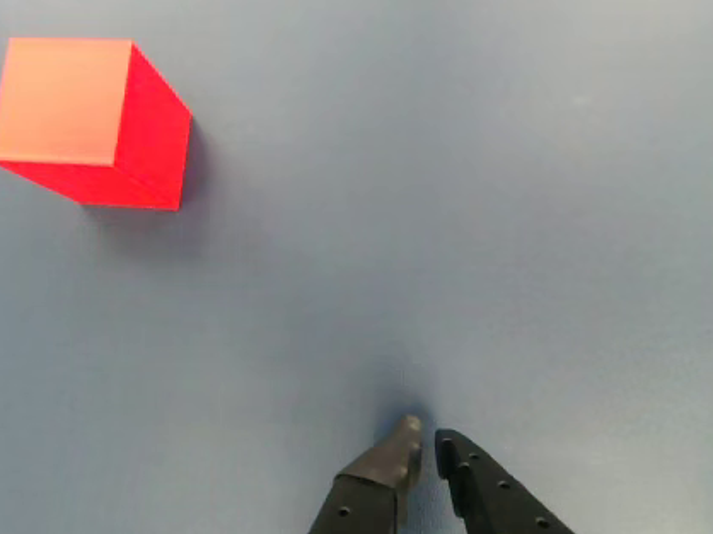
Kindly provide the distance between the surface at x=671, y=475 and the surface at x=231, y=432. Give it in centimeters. Best guess: 13.9 cm.
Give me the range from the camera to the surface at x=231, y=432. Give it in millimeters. Estimated at 133 mm.
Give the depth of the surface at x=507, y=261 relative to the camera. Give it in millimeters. The camera is 141 mm from the surface at x=507, y=261.
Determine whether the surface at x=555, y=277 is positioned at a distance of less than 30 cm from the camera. Yes
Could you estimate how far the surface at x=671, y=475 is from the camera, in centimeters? About 12.2 cm.
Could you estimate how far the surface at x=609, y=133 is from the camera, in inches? It's 5.9 in away.
